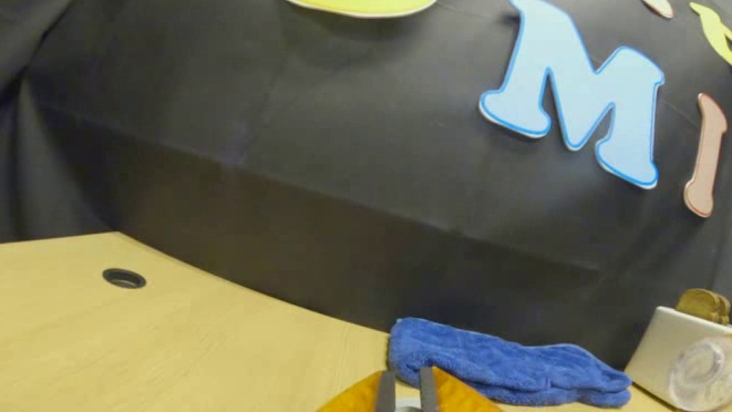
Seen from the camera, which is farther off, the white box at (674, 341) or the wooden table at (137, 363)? white box
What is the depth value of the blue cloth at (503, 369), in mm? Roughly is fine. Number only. 360
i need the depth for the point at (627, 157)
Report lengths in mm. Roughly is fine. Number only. 502
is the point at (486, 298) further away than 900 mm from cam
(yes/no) No.
